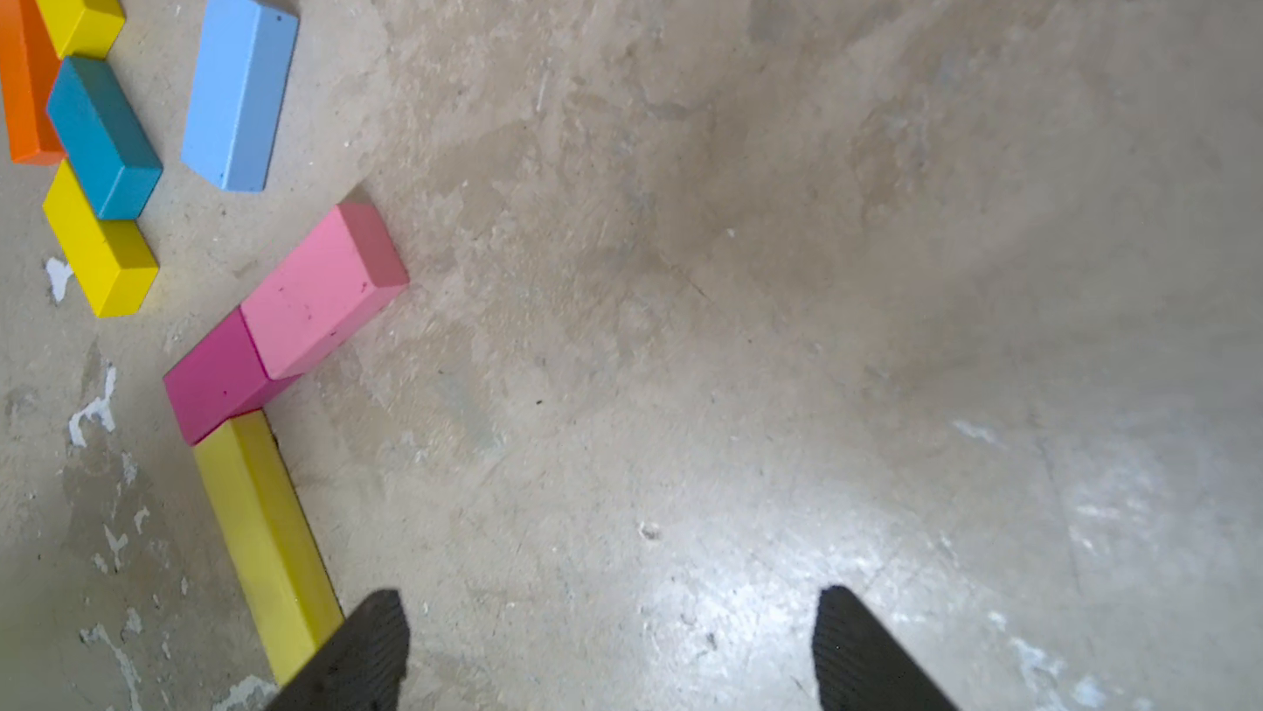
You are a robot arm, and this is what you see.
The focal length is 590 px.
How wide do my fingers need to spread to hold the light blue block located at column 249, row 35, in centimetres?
3.1 cm

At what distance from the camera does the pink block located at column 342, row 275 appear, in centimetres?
18.2 cm

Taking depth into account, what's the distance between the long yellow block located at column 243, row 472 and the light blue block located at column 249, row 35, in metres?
0.142 m

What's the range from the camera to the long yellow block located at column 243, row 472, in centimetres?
21.4 cm

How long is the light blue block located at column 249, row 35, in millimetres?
59 mm

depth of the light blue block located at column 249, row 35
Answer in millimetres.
192 mm

